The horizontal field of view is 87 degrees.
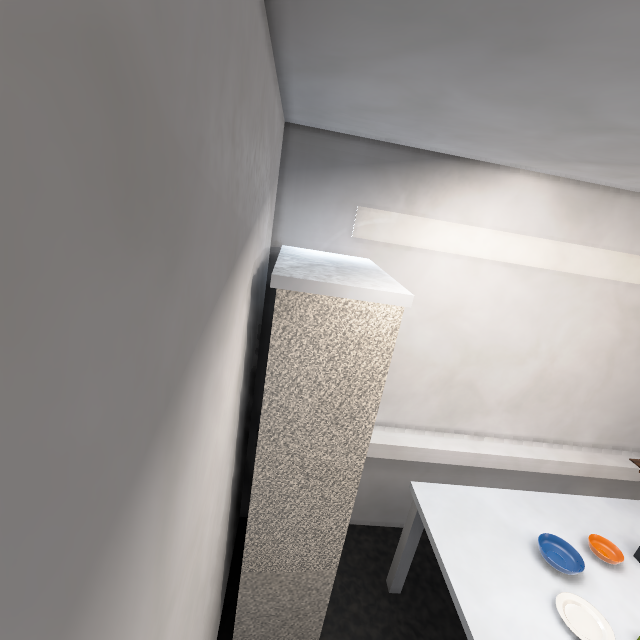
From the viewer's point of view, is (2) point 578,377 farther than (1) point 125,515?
Yes

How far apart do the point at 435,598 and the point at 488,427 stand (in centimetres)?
105.7

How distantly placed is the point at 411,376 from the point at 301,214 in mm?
1123

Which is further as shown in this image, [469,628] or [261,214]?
[469,628]

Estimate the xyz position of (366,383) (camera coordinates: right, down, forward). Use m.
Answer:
(0.157, 0.214, 1.123)

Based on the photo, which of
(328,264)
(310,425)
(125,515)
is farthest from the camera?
(328,264)

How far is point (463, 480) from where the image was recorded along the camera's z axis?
2289mm

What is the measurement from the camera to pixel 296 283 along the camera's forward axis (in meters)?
0.993

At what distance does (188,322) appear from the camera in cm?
39.6

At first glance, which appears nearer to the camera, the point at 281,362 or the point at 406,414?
the point at 281,362

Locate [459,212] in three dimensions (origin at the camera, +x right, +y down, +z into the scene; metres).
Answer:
(0.706, -0.544, 1.686)

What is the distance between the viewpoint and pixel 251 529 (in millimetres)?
1312

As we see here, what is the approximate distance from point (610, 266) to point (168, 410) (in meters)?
2.321

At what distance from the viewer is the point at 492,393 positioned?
206.5 centimetres

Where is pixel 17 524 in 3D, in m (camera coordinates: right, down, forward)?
(-0.142, 0.096, 0.156)

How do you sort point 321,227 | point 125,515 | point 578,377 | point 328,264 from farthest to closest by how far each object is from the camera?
point 578,377
point 321,227
point 328,264
point 125,515

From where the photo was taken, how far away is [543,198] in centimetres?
168.9

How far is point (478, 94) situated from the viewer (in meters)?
0.846

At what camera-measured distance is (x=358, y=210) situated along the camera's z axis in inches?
64.90

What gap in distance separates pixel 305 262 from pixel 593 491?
107.72 inches

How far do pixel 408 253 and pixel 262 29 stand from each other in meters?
1.268

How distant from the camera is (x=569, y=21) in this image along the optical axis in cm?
51.5

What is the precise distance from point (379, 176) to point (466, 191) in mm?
446
